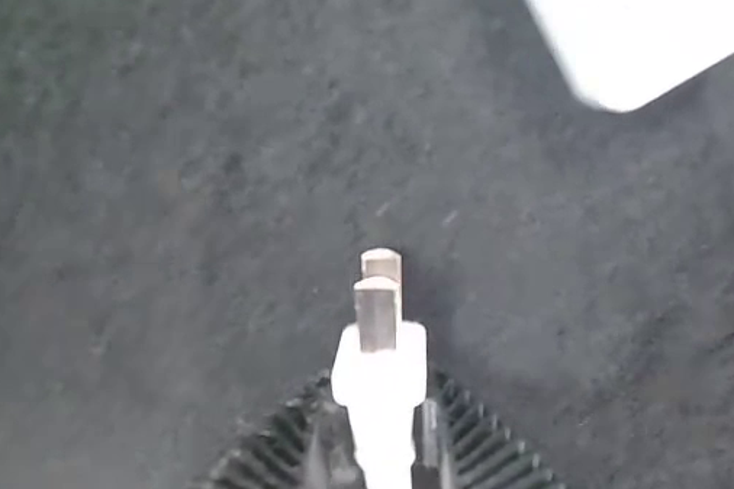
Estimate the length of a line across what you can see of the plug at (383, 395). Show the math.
Physical span ≈ 1.6 cm
Edges: (333, 393), (426, 397)
Span in the image = √((426 − 333)² + (397 − 393)²) = 93 px
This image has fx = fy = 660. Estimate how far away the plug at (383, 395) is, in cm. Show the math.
Distance = focal length × physical span ÷ span in the image = 660 × 1.6 ÷ 93 = 11.4 cm
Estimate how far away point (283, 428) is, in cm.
10.6
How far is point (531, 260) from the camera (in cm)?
11.5
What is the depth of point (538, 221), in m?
0.112
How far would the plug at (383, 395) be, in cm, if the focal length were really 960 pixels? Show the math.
Distance = focal length × physical span ÷ span in the image = 960 × 1.6 ÷ 93 = 16.5 cm
